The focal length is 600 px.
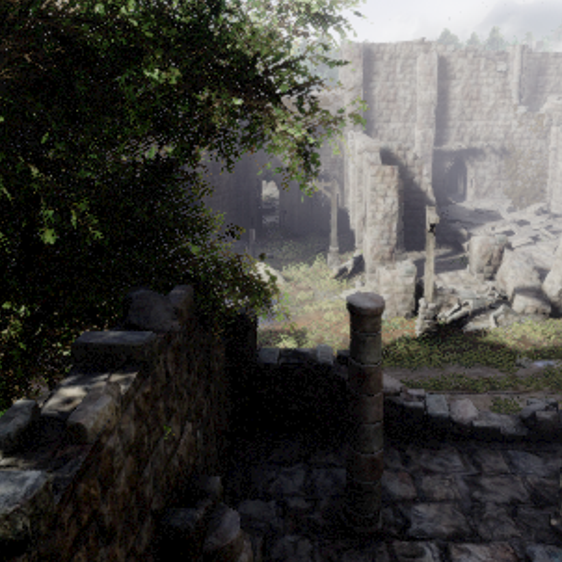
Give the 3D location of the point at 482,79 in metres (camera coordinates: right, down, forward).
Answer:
(13.93, -14.06, 39.98)

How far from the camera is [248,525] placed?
1059cm

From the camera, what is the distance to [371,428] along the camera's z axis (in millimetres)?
9753

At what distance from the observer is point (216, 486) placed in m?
7.91

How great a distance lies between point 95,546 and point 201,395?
3.83m

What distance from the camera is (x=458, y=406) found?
1305cm

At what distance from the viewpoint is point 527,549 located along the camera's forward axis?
1006cm

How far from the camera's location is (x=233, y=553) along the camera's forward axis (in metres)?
7.30

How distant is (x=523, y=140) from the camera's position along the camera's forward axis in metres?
41.2

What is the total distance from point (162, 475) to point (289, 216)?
37.0 m

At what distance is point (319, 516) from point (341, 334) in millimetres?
12472

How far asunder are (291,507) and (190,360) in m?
4.40

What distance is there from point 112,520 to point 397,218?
78.4 feet

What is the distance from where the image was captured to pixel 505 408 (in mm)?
17387

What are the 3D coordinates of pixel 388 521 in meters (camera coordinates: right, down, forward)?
(1.80, 4.00, 10.70)

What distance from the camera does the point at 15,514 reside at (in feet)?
12.1

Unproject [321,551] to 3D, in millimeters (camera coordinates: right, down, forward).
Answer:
(629, 4236, 10114)

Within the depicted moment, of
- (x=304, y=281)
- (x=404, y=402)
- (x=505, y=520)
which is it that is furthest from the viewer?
(x=304, y=281)

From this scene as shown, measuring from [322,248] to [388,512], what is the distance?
1031 inches

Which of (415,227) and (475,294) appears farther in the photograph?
(415,227)

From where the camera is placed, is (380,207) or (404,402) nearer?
(404,402)

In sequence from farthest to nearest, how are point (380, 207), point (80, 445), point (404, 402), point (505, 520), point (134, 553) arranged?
1. point (380, 207)
2. point (404, 402)
3. point (505, 520)
4. point (134, 553)
5. point (80, 445)

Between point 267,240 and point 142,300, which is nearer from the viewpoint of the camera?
point 142,300
